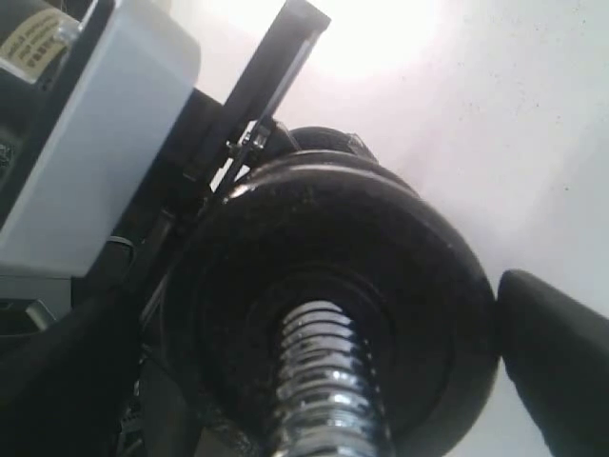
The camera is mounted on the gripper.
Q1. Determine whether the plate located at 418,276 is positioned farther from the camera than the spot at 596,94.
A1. nope

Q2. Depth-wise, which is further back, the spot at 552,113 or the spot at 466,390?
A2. Of the spot at 552,113 and the spot at 466,390, the more distant from the viewpoint is the spot at 552,113.

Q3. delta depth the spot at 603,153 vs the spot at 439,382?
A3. The spot at 603,153 is farther from the camera than the spot at 439,382 by 4.5 inches.

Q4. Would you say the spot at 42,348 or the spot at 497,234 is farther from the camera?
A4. Of the spot at 42,348 and the spot at 497,234, the more remote from the camera is the spot at 497,234.

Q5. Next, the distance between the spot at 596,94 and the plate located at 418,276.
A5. In the real scene, the spot at 596,94 and the plate located at 418,276 are separated by 7.2 inches, point to point.

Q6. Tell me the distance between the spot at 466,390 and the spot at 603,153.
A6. Straight-line distance, the spot at 466,390 to the spot at 603,153: 6.5 inches.

